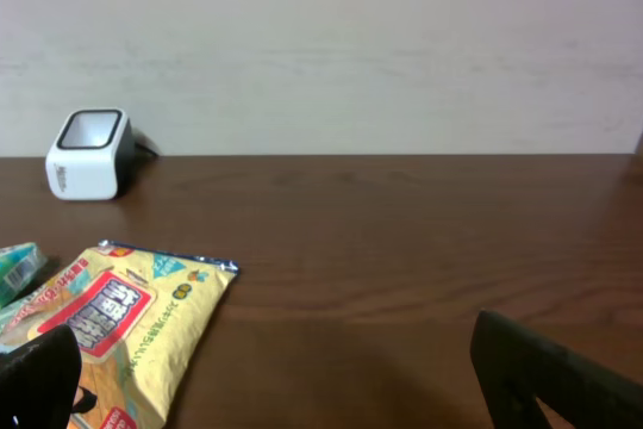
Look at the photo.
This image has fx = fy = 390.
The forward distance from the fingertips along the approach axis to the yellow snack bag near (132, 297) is 16.6 cm.
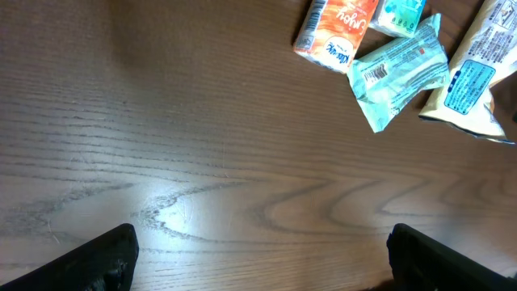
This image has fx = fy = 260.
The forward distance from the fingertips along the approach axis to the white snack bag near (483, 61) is 24.9 cm.
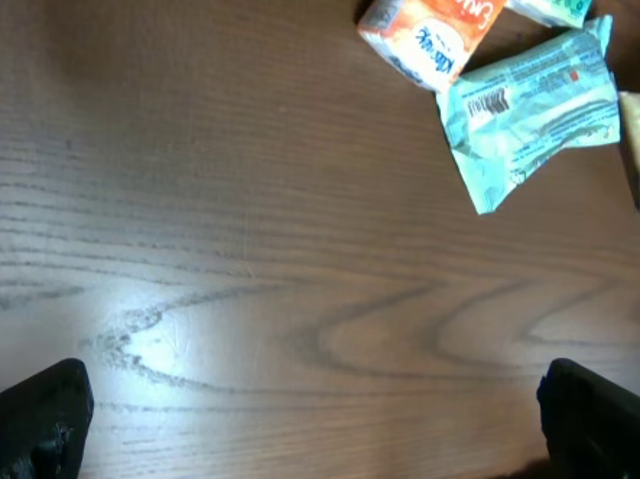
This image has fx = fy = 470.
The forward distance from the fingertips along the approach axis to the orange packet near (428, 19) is 16.7 cm.
